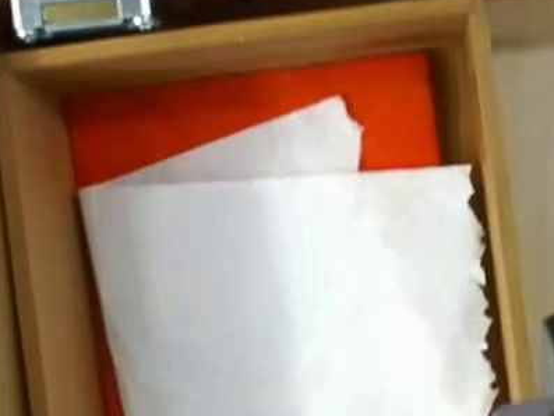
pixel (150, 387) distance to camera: 14.2in
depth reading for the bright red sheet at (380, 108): 14.2in
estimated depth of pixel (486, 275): 13.7in
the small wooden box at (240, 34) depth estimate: 12.9in
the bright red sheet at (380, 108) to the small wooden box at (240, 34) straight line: 2.4in
